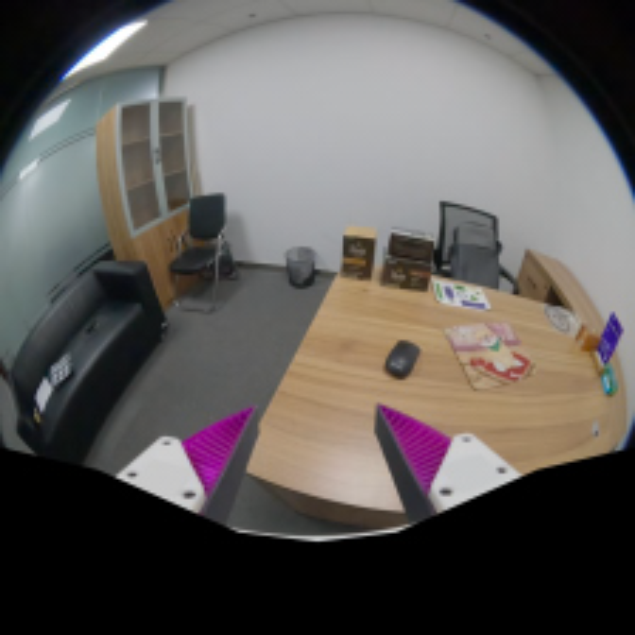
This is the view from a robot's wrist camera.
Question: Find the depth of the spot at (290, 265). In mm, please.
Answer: Around 2027 millimeters

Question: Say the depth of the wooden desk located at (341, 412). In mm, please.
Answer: Around 431 millimeters

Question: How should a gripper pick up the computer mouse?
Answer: Gently by its sides, without squeezing hard.

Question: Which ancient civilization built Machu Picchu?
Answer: The Inca.

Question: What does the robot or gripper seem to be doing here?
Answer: The open gripper is held over the edge of a desk, perhaps about to pick something up.

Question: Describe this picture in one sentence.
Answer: A fisheye view of an office shows an open two-fingered gripper near a wooden desk, with a black sofa, a cabinet and chairs around the room.

